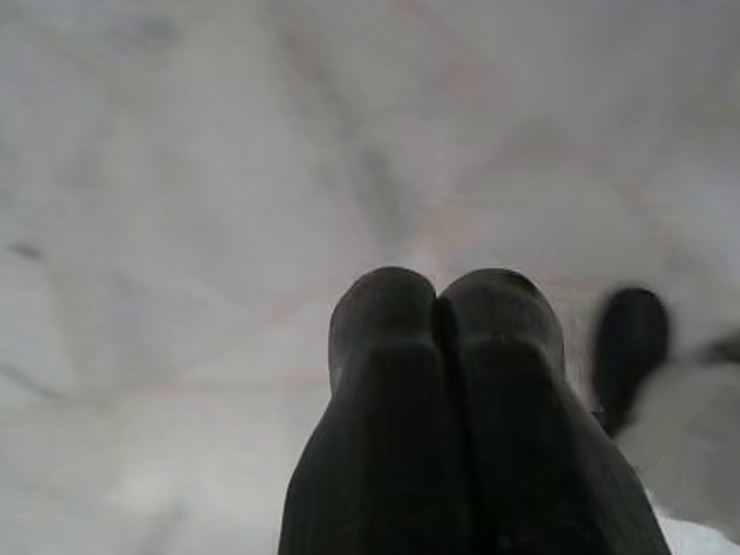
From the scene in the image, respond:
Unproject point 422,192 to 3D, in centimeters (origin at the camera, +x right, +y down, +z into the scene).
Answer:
(4.6, -7.5, 61.2)

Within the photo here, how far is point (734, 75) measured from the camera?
0.575 metres

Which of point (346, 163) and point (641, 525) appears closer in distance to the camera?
point (641, 525)

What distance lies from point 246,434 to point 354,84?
1.087 ft

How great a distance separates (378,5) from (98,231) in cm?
33.1

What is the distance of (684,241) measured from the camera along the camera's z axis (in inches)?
23.08

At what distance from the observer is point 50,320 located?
0.671 metres

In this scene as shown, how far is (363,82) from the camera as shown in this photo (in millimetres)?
614

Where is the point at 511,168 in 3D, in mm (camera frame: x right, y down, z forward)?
(122, -95, 601)

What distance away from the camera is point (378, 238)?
62.0 cm

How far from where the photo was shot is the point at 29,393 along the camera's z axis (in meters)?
0.679

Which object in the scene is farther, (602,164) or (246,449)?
(246,449)

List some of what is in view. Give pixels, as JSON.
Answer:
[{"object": "floor", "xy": [91, 205]}]

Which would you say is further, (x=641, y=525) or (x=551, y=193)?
(x=551, y=193)

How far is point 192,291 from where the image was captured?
644 millimetres

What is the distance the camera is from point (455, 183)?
0.608 meters

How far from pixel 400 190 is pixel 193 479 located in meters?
0.329

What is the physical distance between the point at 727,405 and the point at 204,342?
47.1 cm
